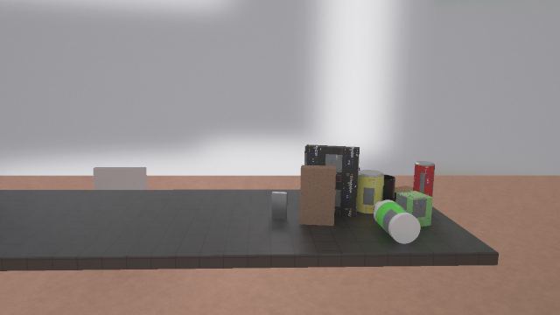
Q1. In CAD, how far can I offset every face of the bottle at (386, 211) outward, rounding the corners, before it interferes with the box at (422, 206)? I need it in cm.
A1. 1.8 centimeters

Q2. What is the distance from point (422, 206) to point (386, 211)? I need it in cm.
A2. 11.7 centimeters

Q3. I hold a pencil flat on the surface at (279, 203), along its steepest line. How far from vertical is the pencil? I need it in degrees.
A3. 0°

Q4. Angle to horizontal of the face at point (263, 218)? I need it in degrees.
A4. 0°

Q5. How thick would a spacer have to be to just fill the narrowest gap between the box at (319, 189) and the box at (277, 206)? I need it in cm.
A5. 3.5 centimeters

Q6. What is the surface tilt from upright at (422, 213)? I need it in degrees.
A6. 0°

